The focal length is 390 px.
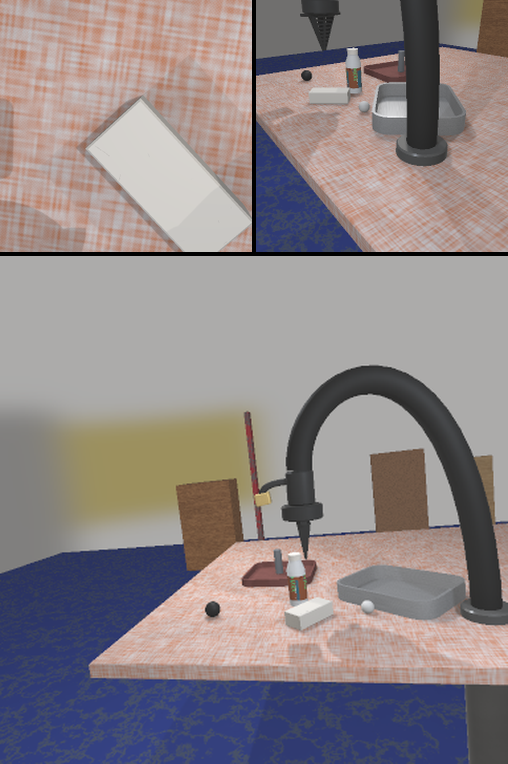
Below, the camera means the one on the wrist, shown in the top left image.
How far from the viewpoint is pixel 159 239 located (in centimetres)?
26.6

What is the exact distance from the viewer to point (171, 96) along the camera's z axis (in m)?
0.251

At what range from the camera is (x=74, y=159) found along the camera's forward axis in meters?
0.263

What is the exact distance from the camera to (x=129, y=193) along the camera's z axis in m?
0.231

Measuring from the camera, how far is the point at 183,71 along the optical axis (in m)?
0.248

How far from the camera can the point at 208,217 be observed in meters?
0.228

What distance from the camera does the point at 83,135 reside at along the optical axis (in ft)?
0.854
